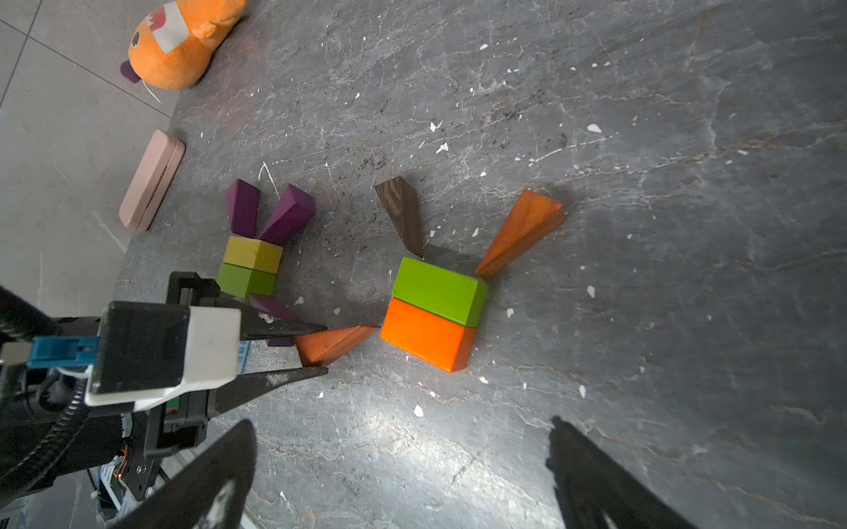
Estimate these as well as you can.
> how far sideways is the yellow brick seen at (253, 253) from the tool tip
[inches]
6.4 inches left
> how far sideways is the green brick seen at (245, 279) from the tool tip
[inches]
6.7 inches left
> In the approach direction, what's the distance between the fingertips and the yellow brick seen at (253, 253), in inches?
8.6 inches
